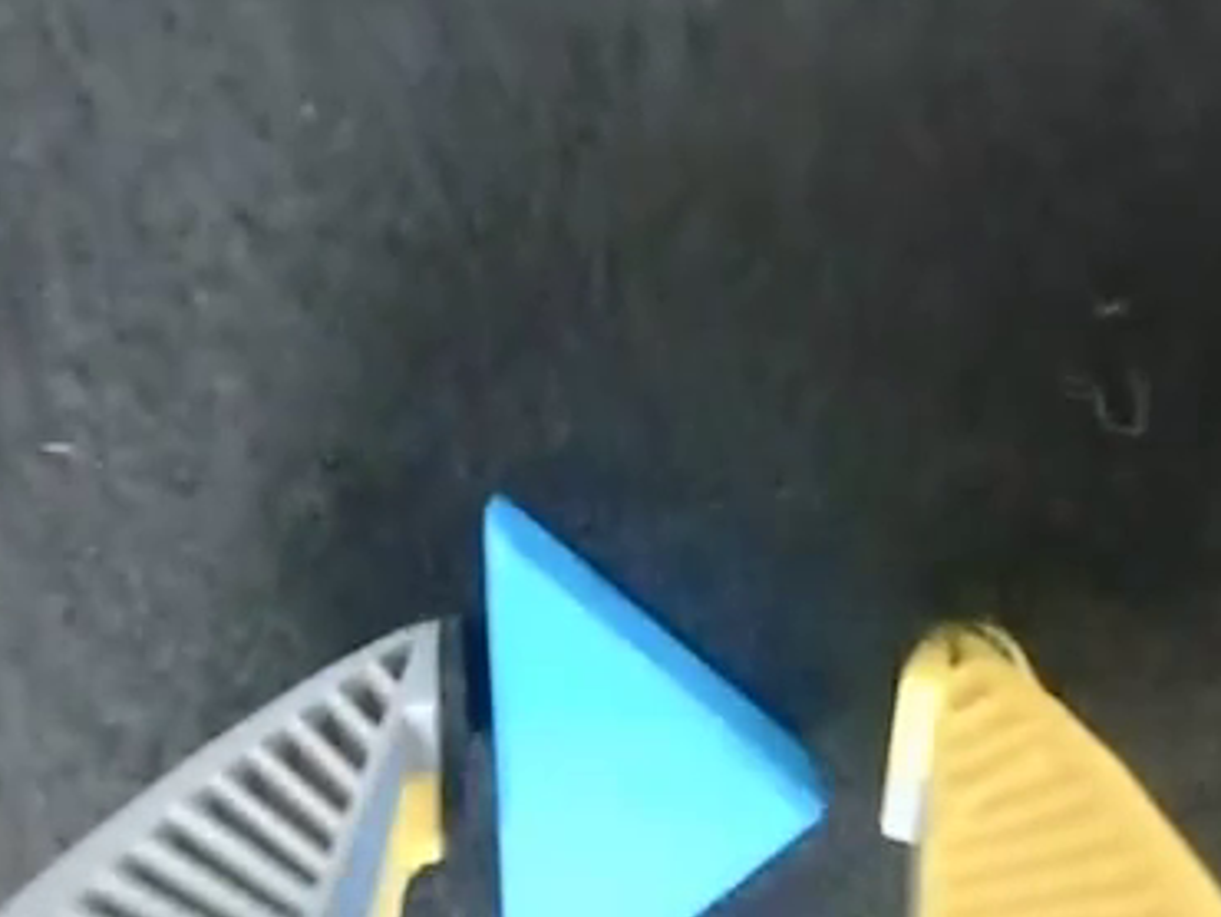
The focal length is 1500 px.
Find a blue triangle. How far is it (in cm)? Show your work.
Location: (615, 770)
Edge pixels: (494, 772), (807, 756)
Size in pixels = √((807 - 494)² + (772 - 756)²) = 313 px
True size ≈ 2.4 cm
Depth = focal length × true size / size in pixels = 1500 × 2.4 / 313 = 11.5 cm
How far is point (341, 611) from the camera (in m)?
0.110
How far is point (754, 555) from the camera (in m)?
0.109
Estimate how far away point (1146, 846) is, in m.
0.095
